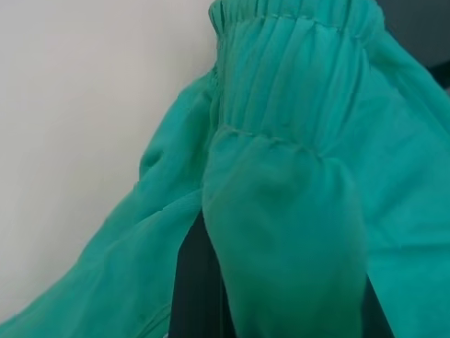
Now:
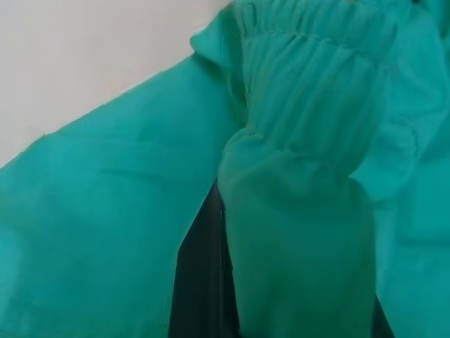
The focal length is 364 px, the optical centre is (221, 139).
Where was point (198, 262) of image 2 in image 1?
on the gripper
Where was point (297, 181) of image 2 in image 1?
moved
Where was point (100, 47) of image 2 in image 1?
[15, 182]
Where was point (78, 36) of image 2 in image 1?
out of view
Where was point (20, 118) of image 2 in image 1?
out of view
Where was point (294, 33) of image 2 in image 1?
moved
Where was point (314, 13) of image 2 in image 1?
moved
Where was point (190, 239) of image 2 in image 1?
on the gripper
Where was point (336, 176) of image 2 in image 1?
on the gripper
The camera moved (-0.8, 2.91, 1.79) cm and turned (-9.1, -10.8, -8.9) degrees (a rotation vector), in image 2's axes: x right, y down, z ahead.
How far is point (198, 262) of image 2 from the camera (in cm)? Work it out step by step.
Match in image 1: it moves with the camera, so can't triangulate
Depth ~ 6.2 cm
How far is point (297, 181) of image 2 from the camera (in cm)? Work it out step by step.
Match in image 1: it moved, so can't triangulate
Depth ~ 6.2 cm
